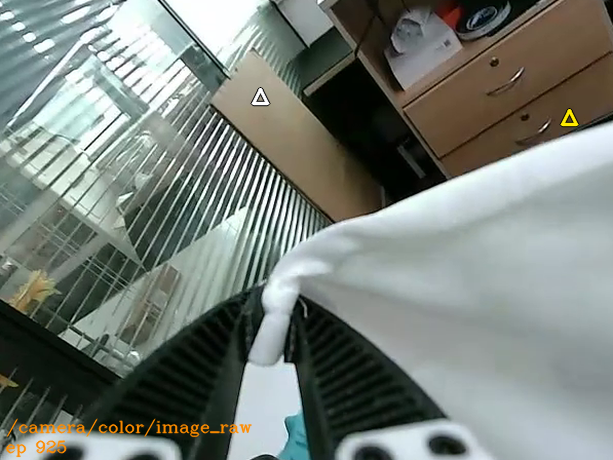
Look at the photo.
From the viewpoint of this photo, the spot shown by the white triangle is 1.56 m away.
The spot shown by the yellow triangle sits 1.34 m from the camera.
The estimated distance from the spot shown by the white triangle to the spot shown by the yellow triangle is 0.94 m.
